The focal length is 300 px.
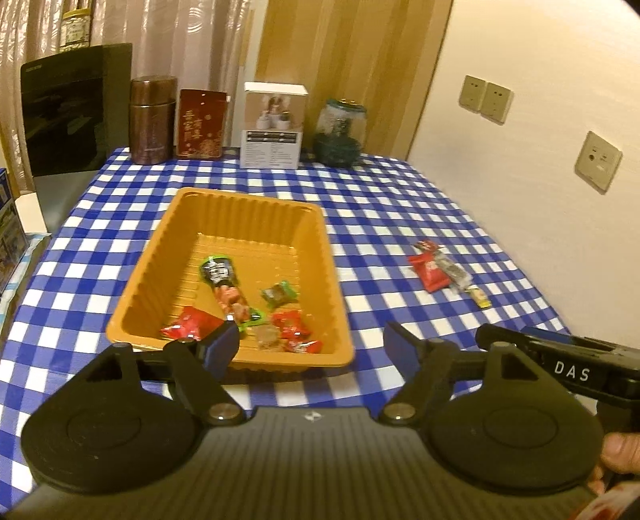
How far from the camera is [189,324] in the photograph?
0.27 meters

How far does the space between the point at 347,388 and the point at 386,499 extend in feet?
0.87

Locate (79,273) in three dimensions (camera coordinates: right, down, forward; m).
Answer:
(-0.312, 0.028, 0.311)

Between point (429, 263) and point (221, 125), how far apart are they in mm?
513

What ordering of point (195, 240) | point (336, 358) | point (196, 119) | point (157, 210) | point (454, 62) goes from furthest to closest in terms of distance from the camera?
1. point (454, 62)
2. point (196, 119)
3. point (157, 210)
4. point (195, 240)
5. point (336, 358)

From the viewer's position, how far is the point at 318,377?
0.29 meters

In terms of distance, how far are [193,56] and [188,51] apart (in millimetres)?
43

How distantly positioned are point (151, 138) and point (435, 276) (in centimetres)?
62.4

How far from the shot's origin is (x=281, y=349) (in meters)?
0.30

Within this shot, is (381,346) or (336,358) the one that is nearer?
(336,358)

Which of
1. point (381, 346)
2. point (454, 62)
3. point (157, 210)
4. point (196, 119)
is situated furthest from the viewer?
point (454, 62)

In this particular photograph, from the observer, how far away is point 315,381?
0.929 feet

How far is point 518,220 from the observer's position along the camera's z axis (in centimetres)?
53.3

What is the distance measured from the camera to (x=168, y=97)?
1.742 ft

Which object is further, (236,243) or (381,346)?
(236,243)

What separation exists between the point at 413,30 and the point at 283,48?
1.240 feet

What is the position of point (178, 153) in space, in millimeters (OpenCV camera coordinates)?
(-308, -228, 615)

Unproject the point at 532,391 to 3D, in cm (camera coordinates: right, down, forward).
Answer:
(5.7, 3.6, 5.5)

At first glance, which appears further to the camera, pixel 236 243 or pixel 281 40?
pixel 281 40

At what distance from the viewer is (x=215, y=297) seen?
0.35 metres

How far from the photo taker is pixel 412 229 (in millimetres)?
569

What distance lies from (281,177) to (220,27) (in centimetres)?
112.6

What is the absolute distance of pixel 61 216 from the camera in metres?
0.74
